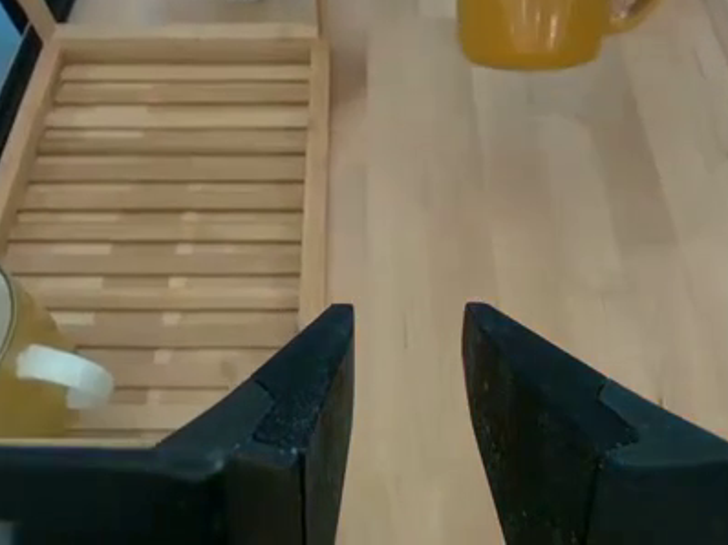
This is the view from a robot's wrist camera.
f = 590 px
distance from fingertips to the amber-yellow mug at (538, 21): 30cm
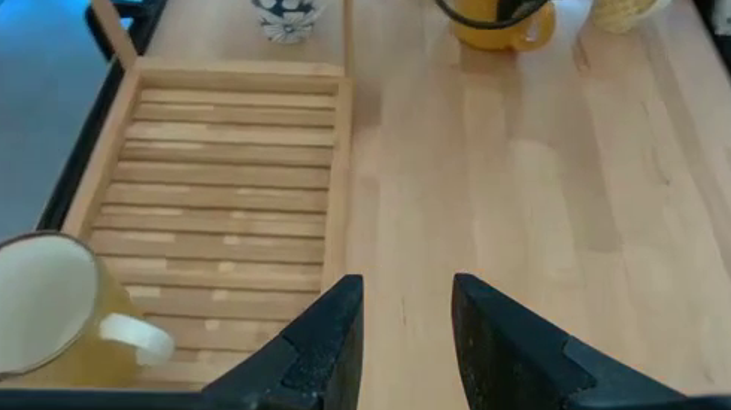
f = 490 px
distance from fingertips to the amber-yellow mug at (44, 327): 28cm
